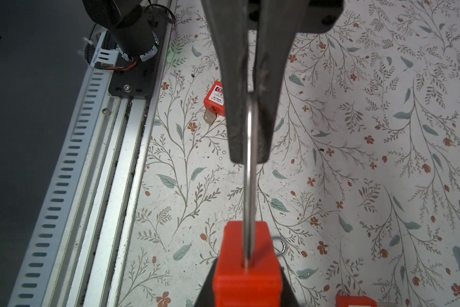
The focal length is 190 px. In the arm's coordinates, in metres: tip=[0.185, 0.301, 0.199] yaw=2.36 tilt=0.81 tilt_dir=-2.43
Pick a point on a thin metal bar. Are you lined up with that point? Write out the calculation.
Thin metal bar: at (249, 188)
Going straight down, the gripper lands at: (245, 268)
Offset right in the picture ~ -0.001 m
Offset up in the picture ~ 0.028 m
Picture right, in the arm's axes = (cos(yaw), sin(yaw)) = (cos(2.36), sin(2.36)) = (-0.710, 0.704)
Picture up, in the arm's axes = (-sin(yaw), cos(yaw)) = (-0.704, -0.710)
Move = offset right * picture right + offset up * picture up = -0.001 * (-0.710, 0.704) + 0.028 * (-0.704, -0.710) = (-0.019, -0.021) m
New position = tip + move = (0.185, 0.301) + (-0.019, -0.021) = (0.166, 0.280) m
Distance to move = sqrt((-0.019)**2 + (-0.021)**2) = 0.028 m
Lined up (within 0.02 m)? 0.028 >= 0.02, so no
